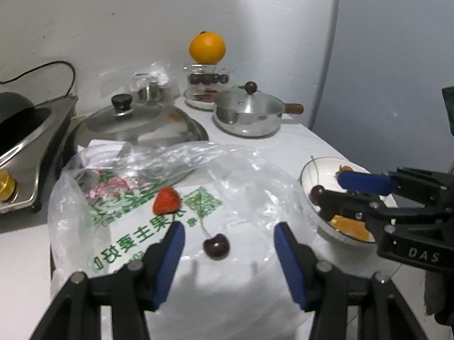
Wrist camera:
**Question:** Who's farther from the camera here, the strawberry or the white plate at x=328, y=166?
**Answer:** white plate

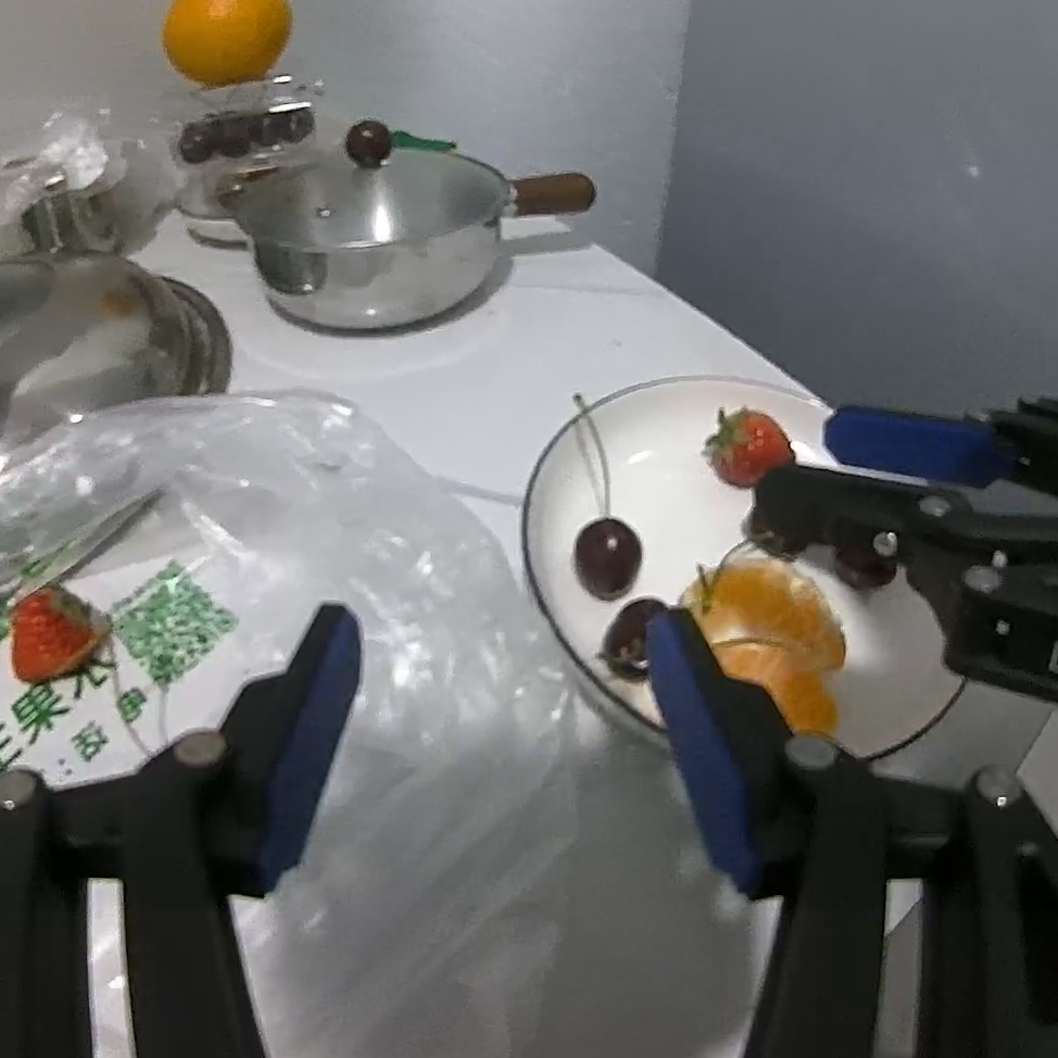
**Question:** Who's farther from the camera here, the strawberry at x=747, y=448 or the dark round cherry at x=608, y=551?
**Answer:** strawberry

